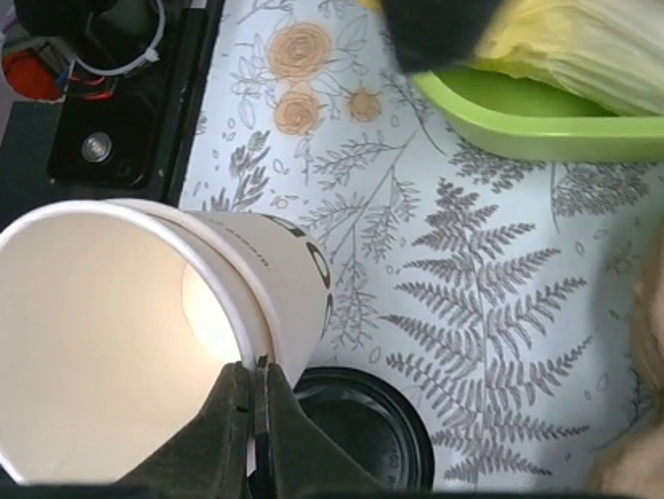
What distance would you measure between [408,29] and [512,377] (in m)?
0.256

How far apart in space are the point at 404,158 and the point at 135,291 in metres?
0.206

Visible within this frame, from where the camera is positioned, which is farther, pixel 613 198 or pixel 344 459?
pixel 613 198

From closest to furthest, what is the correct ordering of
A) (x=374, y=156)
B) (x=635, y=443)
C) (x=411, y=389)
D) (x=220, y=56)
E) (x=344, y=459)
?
1. (x=344, y=459)
2. (x=635, y=443)
3. (x=411, y=389)
4. (x=374, y=156)
5. (x=220, y=56)

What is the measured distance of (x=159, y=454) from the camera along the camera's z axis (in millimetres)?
87

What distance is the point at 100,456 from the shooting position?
176 mm

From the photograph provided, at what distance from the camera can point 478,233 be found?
0.343 metres

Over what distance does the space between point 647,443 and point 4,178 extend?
387 mm

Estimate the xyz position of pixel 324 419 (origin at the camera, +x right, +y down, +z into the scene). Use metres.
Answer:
(-0.004, 0.085, 0.312)

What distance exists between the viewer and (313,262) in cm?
22.6

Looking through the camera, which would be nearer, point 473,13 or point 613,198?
point 473,13

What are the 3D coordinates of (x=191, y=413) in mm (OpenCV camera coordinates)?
(-46, 53, 199)

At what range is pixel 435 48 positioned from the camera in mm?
96

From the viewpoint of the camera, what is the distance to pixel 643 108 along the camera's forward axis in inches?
11.94

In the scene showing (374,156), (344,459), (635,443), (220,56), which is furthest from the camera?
(220,56)

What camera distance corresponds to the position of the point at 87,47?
0.367 metres

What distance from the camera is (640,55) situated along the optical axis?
0.936 ft

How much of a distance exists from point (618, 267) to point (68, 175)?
1.045 ft

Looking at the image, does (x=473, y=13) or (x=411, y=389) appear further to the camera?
(x=411, y=389)

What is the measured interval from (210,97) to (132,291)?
226mm

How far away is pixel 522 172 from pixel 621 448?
0.514 feet

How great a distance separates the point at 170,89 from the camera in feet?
1.302

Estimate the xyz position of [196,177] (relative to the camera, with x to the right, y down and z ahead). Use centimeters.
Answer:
(-8.2, -4.3, 37.7)
